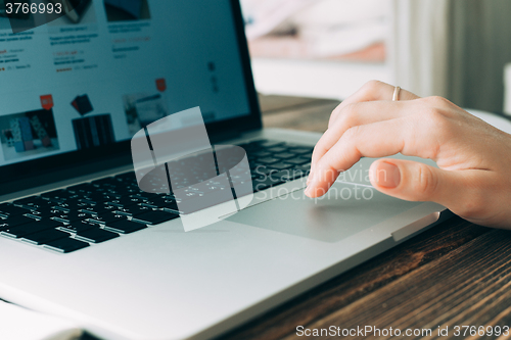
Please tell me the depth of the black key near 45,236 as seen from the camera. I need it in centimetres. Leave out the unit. 27
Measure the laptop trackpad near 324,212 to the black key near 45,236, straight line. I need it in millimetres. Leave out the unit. 118
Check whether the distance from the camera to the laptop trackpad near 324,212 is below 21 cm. no
